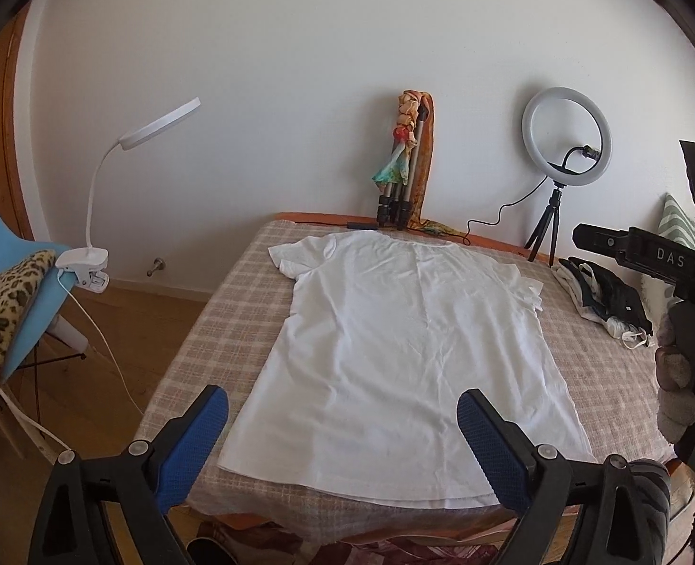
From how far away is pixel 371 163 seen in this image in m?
0.667

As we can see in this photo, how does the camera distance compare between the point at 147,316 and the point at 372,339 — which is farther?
the point at 147,316

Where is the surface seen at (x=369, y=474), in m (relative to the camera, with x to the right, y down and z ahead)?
(0.022, 0.173, 0.222)

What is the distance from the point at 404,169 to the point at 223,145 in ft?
1.512

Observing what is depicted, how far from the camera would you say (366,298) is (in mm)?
438

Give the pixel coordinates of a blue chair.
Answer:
(0, 259)

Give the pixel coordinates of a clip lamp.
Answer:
[84, 262]

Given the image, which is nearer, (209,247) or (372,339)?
(372,339)

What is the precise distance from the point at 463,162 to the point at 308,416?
65.4 centimetres

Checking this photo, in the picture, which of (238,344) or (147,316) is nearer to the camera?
(238,344)

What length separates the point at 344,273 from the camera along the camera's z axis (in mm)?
489

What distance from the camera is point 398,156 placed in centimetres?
58.4

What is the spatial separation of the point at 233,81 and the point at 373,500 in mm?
834

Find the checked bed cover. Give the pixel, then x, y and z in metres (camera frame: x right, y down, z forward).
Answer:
(223,336), at (-0.166, 0.071, 0.362)

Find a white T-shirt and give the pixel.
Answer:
(399, 350)

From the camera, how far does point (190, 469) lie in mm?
66

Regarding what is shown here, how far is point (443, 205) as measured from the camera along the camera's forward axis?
0.708m

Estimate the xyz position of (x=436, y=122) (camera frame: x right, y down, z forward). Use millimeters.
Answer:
(210, -377, 590)

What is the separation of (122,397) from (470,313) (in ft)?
2.879

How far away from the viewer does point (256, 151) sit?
0.664 m

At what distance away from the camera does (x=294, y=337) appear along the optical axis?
0.357 m
